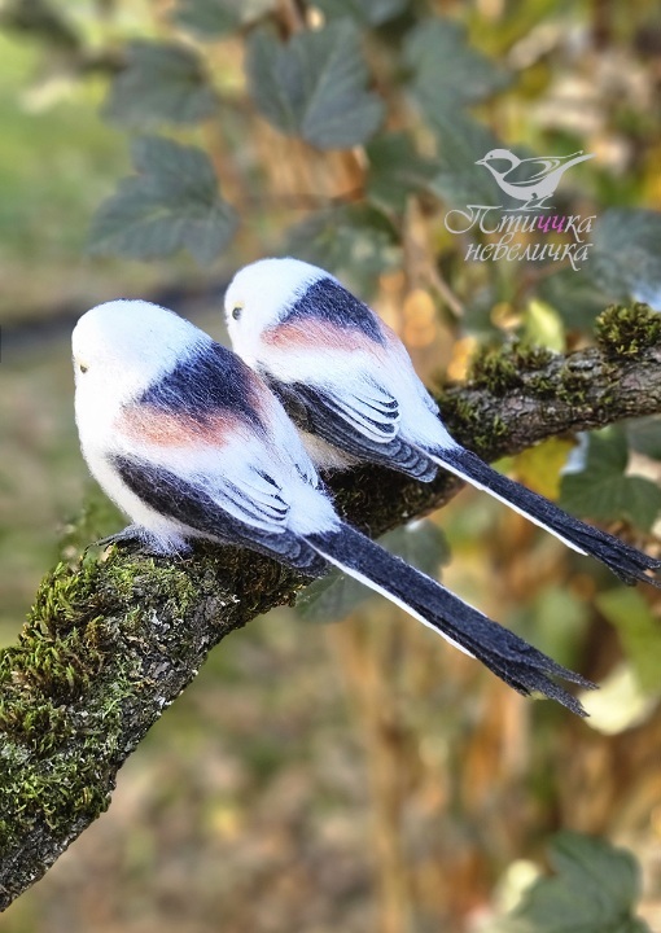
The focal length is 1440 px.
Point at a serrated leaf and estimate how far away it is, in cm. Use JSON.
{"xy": [353, 592], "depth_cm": 35.2}
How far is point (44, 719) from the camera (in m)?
0.304
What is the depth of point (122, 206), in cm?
41.8
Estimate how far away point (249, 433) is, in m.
0.329
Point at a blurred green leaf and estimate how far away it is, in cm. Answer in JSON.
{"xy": [581, 890], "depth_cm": 44.8}
